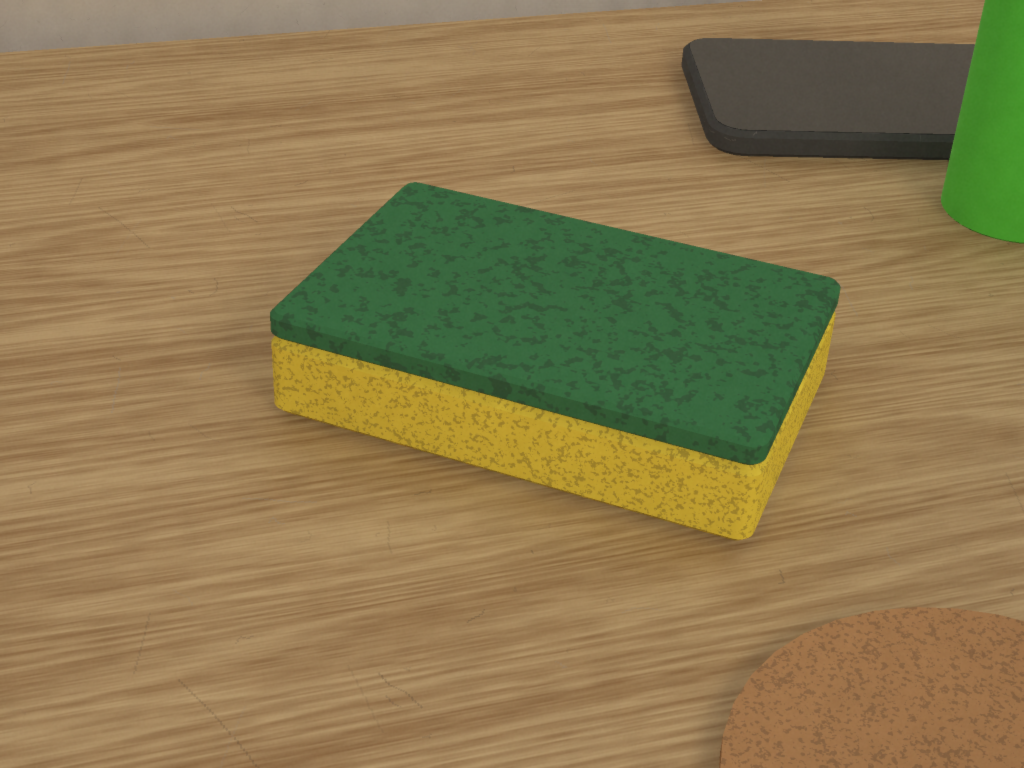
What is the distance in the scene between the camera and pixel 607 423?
0.301m

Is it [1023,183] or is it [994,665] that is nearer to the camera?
[994,665]

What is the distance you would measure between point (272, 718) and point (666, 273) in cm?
13.7

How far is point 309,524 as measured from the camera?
30.5 centimetres

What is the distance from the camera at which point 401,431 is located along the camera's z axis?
1.061 feet

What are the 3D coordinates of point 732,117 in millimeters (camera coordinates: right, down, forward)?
(65, -79, 455)

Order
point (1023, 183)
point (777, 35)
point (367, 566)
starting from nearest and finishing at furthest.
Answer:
1. point (367, 566)
2. point (1023, 183)
3. point (777, 35)

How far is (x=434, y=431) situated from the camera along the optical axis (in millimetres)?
320

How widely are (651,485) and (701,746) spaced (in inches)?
2.38

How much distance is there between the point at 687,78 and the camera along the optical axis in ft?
1.614

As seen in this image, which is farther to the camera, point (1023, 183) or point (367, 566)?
point (1023, 183)

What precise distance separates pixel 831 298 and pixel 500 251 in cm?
7.4

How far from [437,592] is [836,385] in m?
0.116

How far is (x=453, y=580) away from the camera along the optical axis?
0.962 ft

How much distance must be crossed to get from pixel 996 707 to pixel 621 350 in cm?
10.1

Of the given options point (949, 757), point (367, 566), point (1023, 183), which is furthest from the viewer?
point (1023, 183)

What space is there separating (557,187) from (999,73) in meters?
0.121

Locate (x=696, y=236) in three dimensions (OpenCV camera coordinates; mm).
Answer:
(49, -39, 411)

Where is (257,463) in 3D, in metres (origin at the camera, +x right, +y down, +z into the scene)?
(-0.053, 0.017, 0.321)

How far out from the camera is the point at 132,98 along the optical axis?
0.468 metres

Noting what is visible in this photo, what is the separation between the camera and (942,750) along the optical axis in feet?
0.844

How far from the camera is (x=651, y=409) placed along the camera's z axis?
11.74 inches
